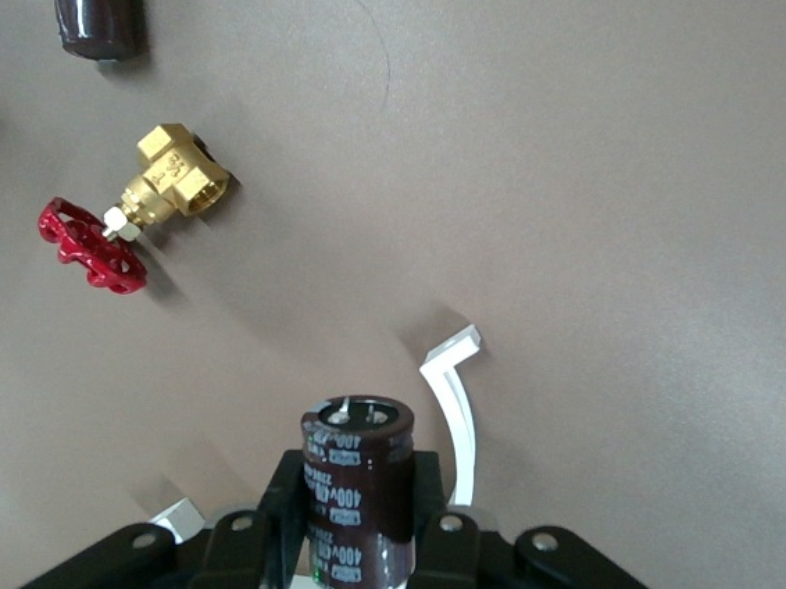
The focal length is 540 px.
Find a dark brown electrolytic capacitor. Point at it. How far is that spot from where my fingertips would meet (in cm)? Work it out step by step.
Where the fingertips would meet: at (359, 501), depth ≈ 16.4 cm
Dark brown electrolytic capacitor: at (357, 493), depth ≈ 13.2 cm
Ahead = object depth − fingertip depth = 13.2 − 16.4 = -3.2 cm
Right of the fingertips ≈ 0.2 cm
Down from the fingertips ≈ -1.4 cm
Distance = √(ahead² + right² + down²) = √((-3.2)² + 0.2² + (-1.4)²) = 3.5 cm
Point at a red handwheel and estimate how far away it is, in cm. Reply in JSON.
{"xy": [81, 242], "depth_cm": 22.2}
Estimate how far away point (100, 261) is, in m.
0.223
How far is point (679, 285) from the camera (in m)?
0.227
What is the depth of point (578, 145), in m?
0.225
